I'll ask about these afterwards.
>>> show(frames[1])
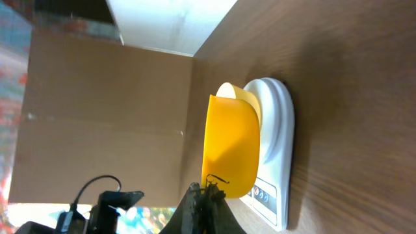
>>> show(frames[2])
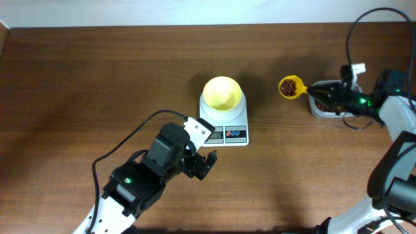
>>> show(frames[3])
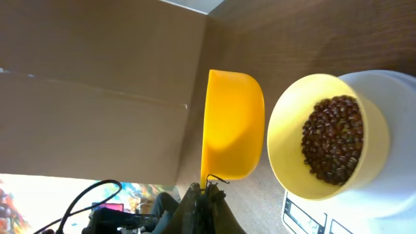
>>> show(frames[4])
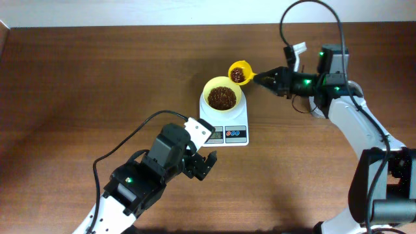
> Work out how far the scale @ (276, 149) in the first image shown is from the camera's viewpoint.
292 millimeters
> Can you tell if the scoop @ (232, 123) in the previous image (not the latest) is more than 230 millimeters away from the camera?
no
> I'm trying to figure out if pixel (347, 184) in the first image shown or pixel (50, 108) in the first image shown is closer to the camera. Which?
pixel (347, 184) in the first image shown
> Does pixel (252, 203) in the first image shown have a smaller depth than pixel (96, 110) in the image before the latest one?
yes
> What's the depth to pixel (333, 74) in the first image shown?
242 millimeters
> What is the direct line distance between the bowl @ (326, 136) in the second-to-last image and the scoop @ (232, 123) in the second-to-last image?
166 millimeters
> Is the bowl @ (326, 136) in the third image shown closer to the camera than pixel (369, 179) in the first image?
no
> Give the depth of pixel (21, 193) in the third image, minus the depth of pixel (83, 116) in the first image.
1053 millimeters
